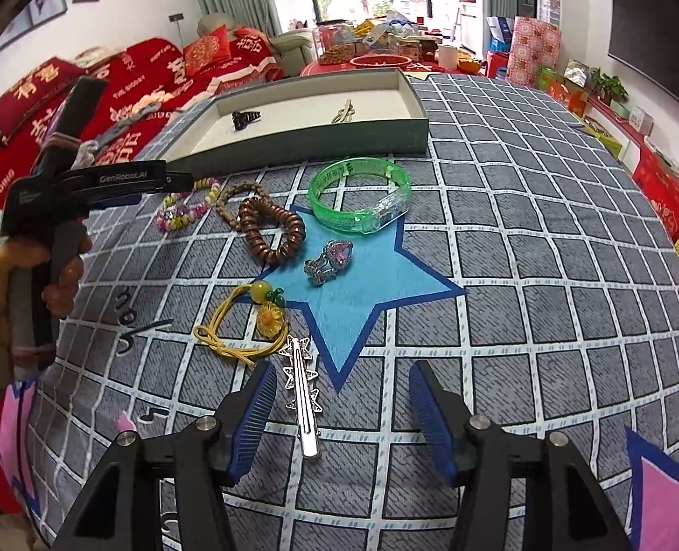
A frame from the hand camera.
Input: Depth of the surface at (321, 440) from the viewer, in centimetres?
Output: about 11.6 centimetres
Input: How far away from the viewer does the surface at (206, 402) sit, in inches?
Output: about 5.2 inches
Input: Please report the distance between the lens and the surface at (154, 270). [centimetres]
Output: about 20.1 centimetres
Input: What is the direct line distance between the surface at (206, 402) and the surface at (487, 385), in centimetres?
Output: about 14.7 centimetres
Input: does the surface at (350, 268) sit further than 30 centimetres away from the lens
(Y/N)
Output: N
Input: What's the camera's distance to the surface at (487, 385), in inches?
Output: about 4.7 inches
